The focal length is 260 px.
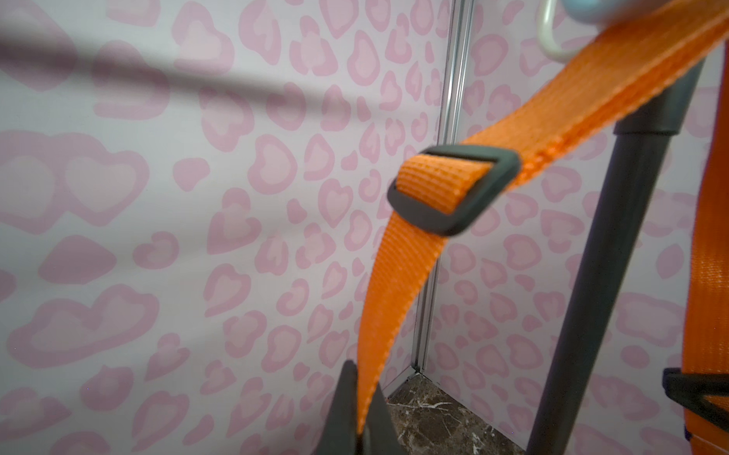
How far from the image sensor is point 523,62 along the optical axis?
1.594 ft

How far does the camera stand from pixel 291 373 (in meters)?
0.43

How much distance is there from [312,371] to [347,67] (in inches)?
18.93

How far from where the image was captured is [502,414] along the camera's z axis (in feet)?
2.03

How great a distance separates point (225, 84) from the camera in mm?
286

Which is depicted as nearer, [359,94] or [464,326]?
[359,94]

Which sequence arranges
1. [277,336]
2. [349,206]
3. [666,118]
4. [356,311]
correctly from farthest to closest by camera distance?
1. [356,311]
2. [349,206]
3. [277,336]
4. [666,118]

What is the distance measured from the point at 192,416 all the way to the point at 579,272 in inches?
17.44

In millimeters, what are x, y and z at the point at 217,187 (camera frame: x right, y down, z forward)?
(-174, -44, 301)

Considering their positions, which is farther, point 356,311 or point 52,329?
point 356,311

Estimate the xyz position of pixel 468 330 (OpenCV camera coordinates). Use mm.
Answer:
(252, 234, 641)

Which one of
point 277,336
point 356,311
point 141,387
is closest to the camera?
point 141,387

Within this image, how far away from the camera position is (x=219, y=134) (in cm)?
29.1

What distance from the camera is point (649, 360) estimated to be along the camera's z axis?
435 millimetres

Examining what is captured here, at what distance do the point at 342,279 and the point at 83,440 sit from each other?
346 mm

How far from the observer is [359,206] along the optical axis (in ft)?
1.53

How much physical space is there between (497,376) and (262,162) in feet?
2.15

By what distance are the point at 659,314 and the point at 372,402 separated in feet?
1.91

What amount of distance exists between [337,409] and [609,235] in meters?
0.18

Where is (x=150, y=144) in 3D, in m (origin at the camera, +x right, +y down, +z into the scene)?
(-0.212, -0.077, 0.251)

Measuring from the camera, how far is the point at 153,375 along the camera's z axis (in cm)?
29.0

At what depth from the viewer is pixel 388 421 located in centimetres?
6.6

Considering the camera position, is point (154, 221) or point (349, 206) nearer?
point (154, 221)
